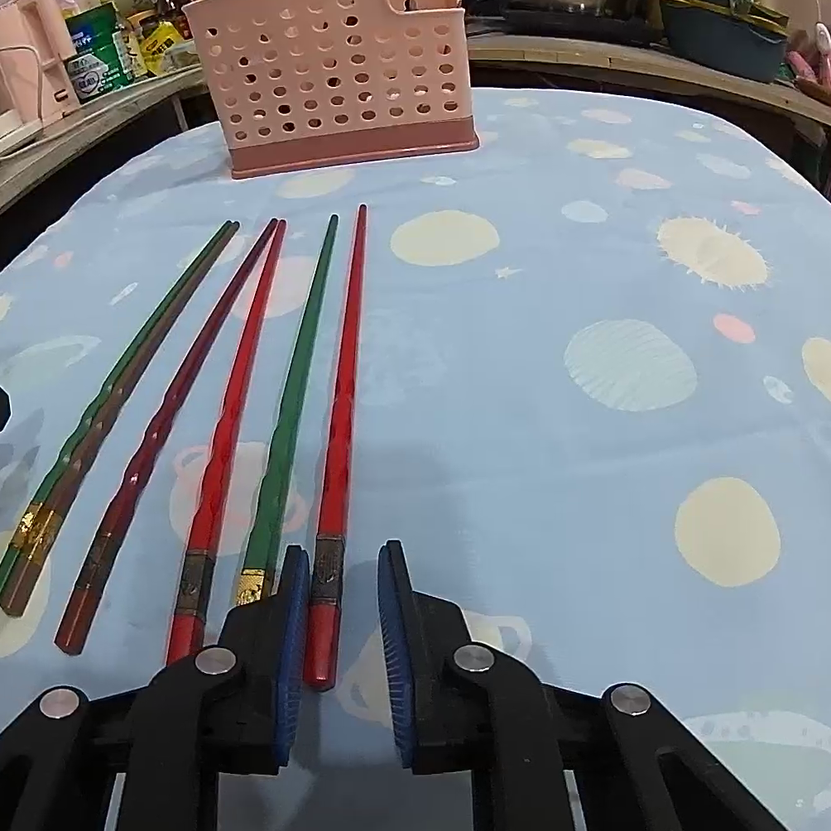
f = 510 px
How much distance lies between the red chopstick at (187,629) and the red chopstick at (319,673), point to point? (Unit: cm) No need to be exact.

4

